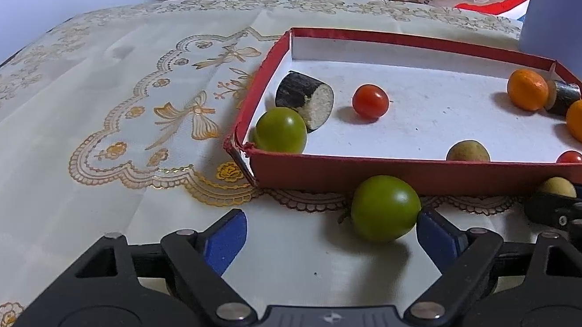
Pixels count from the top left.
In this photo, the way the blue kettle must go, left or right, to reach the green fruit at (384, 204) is left.
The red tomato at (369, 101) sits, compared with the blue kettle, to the left in the photo.
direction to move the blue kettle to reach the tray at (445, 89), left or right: left
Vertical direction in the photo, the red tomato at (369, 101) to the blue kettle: up.
